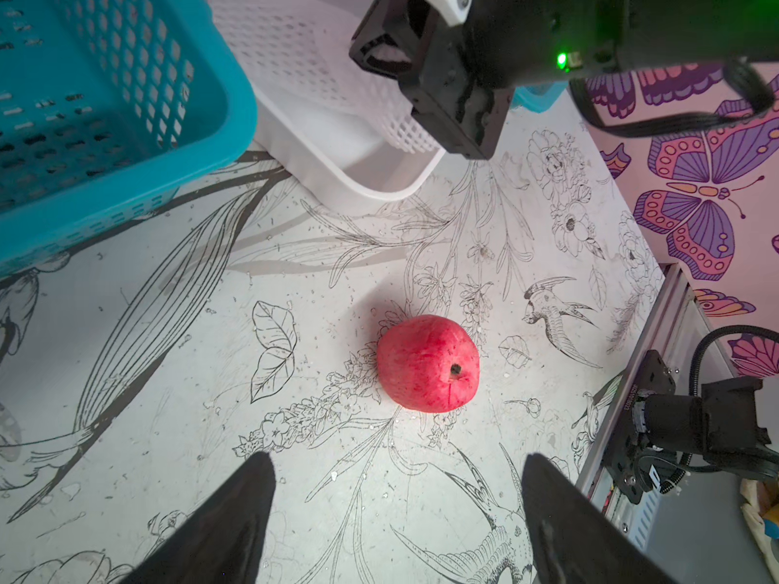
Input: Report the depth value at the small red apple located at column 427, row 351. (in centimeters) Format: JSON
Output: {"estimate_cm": 22.4}
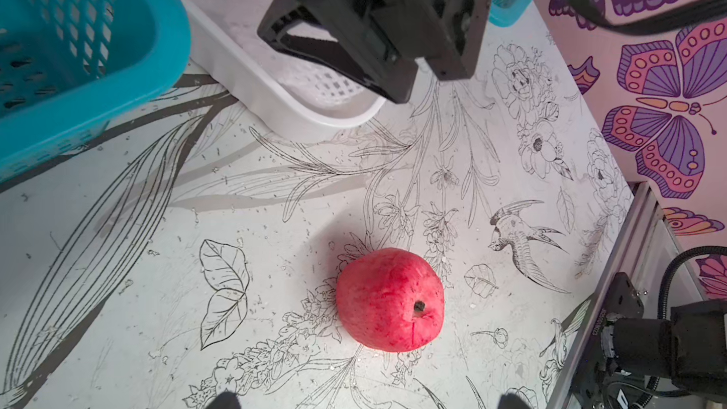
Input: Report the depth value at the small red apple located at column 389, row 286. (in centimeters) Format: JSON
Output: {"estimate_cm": 21.8}
